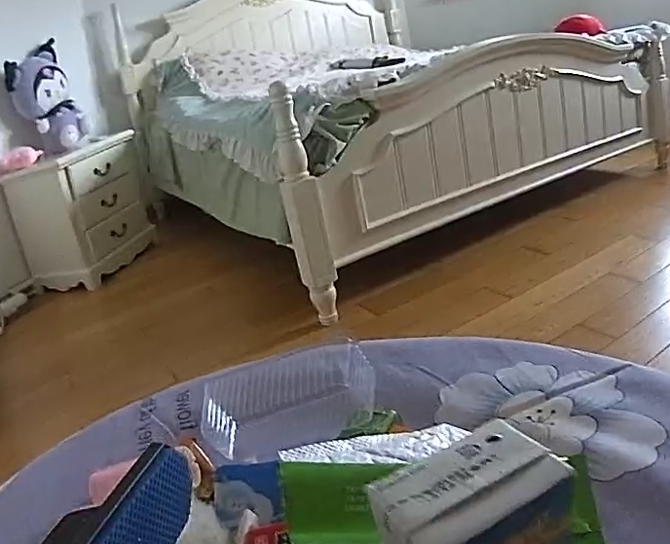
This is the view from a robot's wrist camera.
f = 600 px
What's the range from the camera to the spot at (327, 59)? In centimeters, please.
332.9 centimeters.
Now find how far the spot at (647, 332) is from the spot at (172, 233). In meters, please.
2.317 meters.
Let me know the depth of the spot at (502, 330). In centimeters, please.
144.8 centimeters.
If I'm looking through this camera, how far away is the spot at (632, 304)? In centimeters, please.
141.3 centimeters.
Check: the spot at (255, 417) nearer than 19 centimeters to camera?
No.
